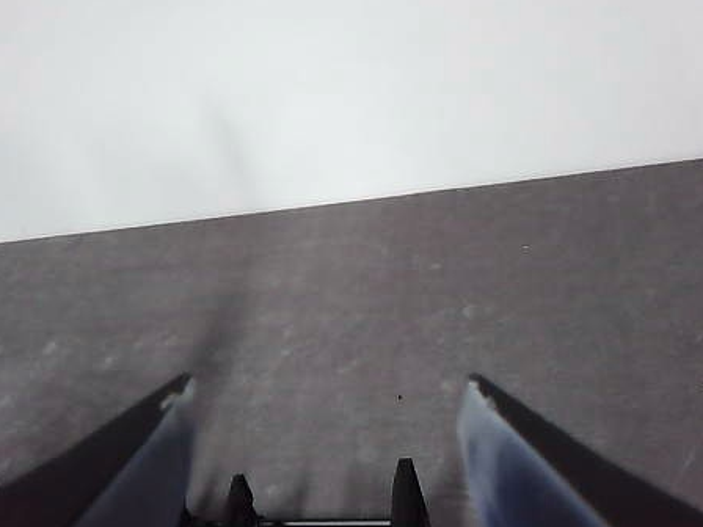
Operator: Depth estimate for pixel column 85, row 309, please.
A. 18.3 centimeters B. 37.0 centimeters C. 74.7 centimeters D. 9.1 centimeters
Robot: C
Operator: Depth estimate for pixel column 623, row 204, please.
A. 20.9 centimeters B. 11.5 centimeters C. 69.2 centimeters D. 38.0 centimeters
Robot: C
Operator: Looking at this photo, what's the depth of pixel column 697, row 289?
A. 82.9 centimeters B. 58.9 centimeters
Robot: B
Operator: camera to pixel column 79, row 519 distance pls
A. 4.6 centimeters B. 8.0 centimeters
Robot: B
